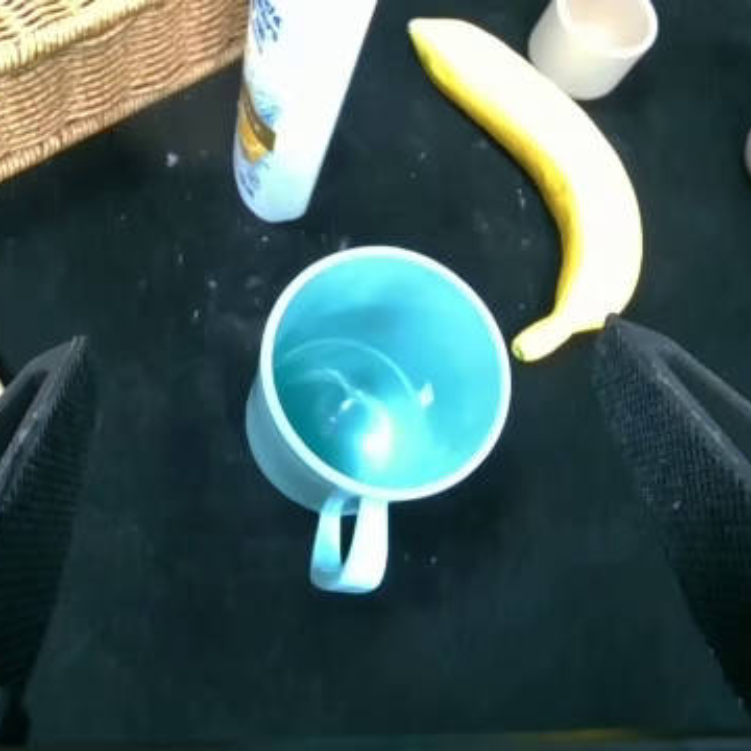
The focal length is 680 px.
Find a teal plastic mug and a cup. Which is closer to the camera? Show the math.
Teal plastic mug: at (376, 416), depth: about 28.5 cm
Cup: at (593, 34), depth: about 35.2 cm
Depths: 28.5 < 35.2
Closer to the camera: teal plastic mug
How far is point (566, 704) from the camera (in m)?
0.266
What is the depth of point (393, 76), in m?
0.349
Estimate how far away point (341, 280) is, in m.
0.219
